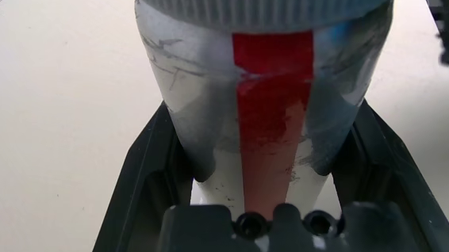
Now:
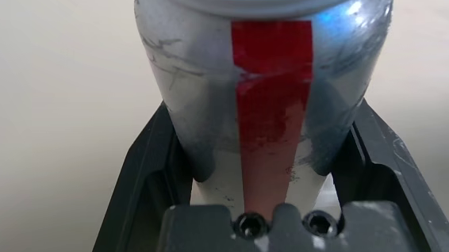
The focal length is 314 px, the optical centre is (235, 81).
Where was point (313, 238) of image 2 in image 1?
on the gripper
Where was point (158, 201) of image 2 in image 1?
on the gripper
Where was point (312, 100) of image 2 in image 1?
on the gripper
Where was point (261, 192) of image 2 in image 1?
on the gripper
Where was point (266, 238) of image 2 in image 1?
on the gripper
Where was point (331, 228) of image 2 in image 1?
on the gripper
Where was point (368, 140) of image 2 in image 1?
on the gripper
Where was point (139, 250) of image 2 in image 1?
on the gripper
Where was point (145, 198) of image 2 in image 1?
on the gripper
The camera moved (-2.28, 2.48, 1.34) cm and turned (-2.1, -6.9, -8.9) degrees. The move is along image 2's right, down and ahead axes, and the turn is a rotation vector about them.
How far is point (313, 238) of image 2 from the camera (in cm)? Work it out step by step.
In image 1: it moves with the camera, so can't triangulate
Depth by eye ≈ 5.7 cm
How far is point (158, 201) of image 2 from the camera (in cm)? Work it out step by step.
In image 1: it moves with the camera, so can't triangulate
Depth by eye ≈ 8.3 cm
